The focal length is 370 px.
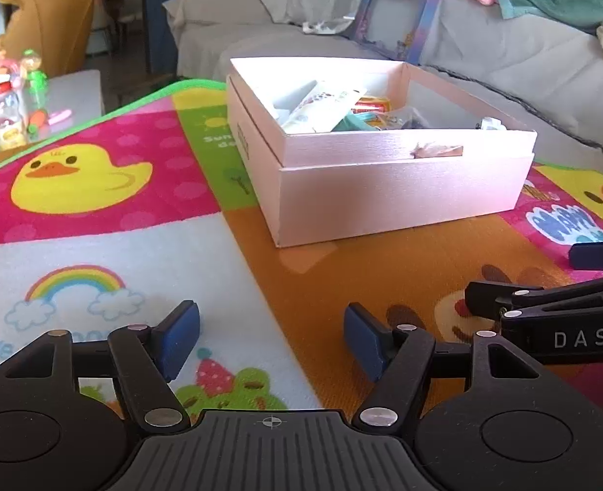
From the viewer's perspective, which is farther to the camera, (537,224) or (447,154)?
(537,224)

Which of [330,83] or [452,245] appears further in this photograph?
[330,83]

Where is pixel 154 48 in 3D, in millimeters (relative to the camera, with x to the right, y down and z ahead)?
(-846, -1151, 1780)

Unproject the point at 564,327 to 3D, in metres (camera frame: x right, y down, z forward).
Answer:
(0.083, 0.027, 0.091)

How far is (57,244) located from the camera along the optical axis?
0.619 feet

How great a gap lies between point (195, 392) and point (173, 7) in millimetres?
2082

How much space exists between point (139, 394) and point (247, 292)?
0.382ft

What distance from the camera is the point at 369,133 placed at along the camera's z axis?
182 mm

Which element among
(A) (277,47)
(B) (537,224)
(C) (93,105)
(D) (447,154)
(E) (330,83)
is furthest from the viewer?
(A) (277,47)

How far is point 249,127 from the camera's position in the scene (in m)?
0.238

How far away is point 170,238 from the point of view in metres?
0.208

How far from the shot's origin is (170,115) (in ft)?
1.159

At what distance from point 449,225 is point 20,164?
14.23 inches

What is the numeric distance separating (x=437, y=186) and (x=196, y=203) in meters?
0.158

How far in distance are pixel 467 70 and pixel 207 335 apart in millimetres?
1120

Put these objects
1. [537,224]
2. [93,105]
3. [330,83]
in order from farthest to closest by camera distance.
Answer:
1. [93,105]
2. [330,83]
3. [537,224]

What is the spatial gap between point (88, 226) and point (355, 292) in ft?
0.557

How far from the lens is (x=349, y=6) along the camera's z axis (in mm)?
1331

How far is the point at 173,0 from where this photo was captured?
1.582 meters

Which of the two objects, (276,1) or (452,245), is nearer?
(452,245)

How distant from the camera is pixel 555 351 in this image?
94mm

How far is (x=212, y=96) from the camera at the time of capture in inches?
15.27

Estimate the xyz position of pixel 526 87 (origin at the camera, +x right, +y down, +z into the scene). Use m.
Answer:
(0.624, -0.412, 0.785)
